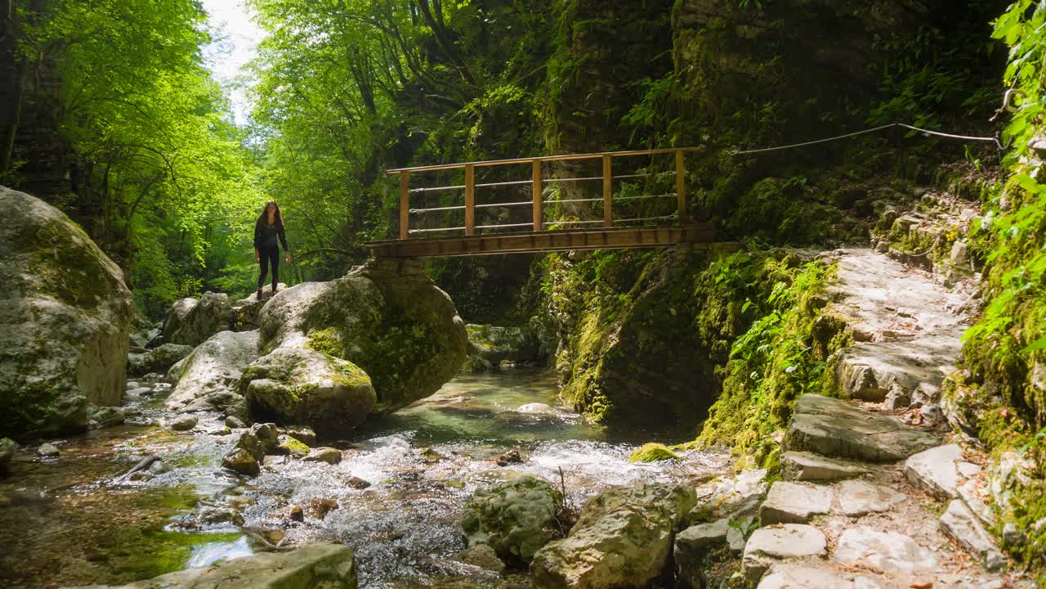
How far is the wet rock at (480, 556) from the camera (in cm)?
459.8
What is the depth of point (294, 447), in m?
7.398
